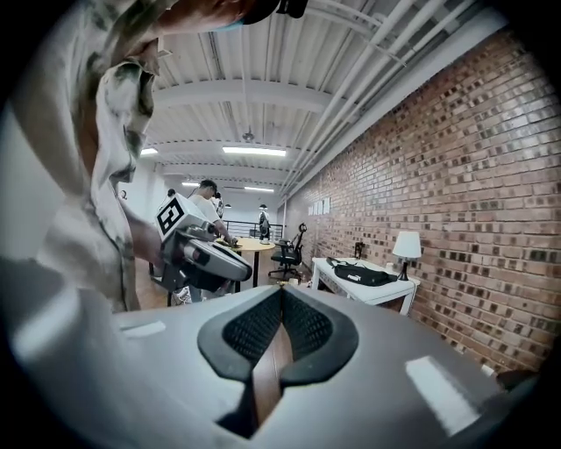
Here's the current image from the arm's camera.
> Give me the depth of pixel column 372, row 115. No need to be exact.
about 1199 mm
> the depth at pixel column 182, row 257? No need to be exact.
about 186 mm
> Where along the depth axis is pixel column 245, row 132, counting from the camera? No need to be exact.
about 2605 mm
